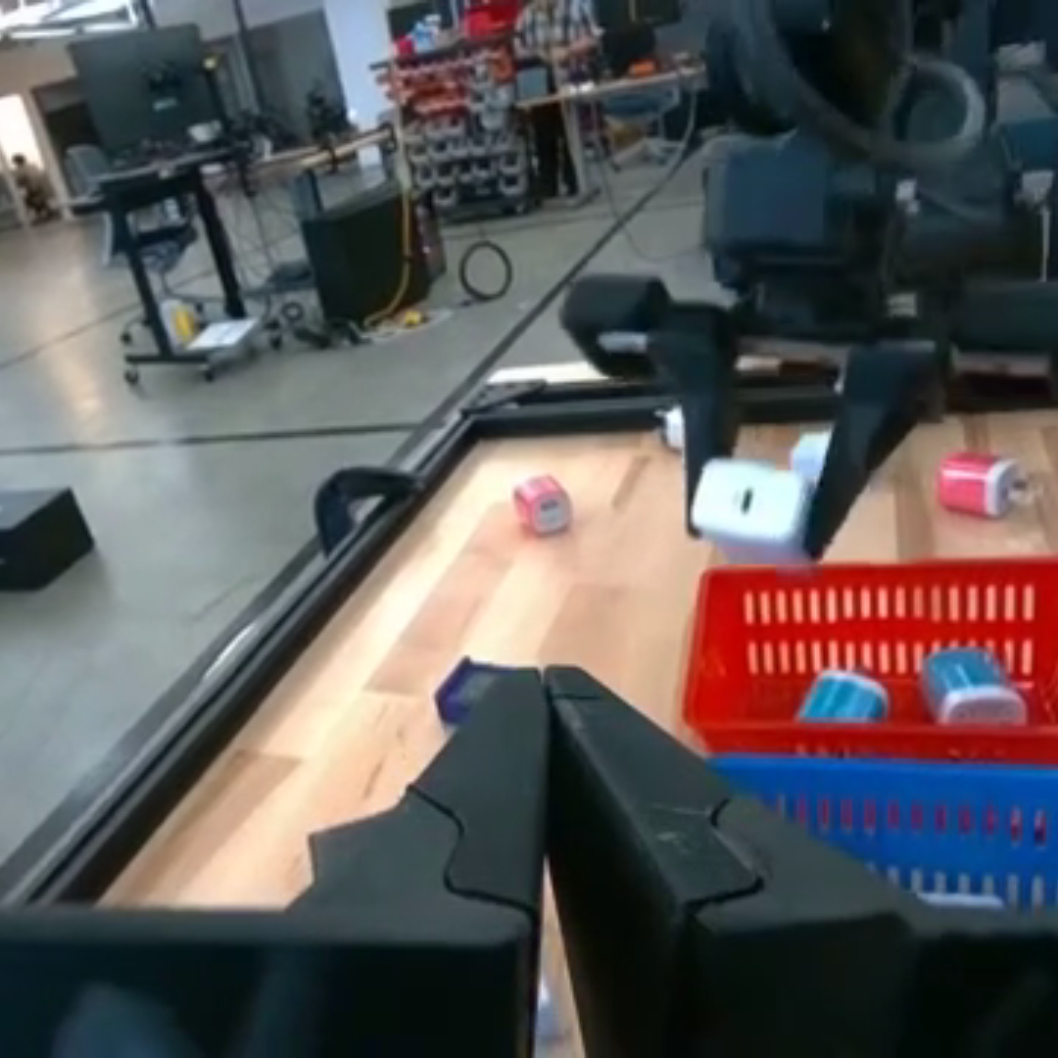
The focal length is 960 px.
### To slip past the small white block at (750, 495) without contact, should the gripper travel along the left or right part of the frame? Format: JSON
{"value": "left"}

### Would the NumPy slice img[:, :img.shape[1] // 2] include the part of the red basket at (789, 621)? Format: JSON
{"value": "no"}

### If the camera pans steadily, which direction, left or right, makes the small white block at (750, 495) drop out of view soonest? Format: JSON
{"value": "left"}

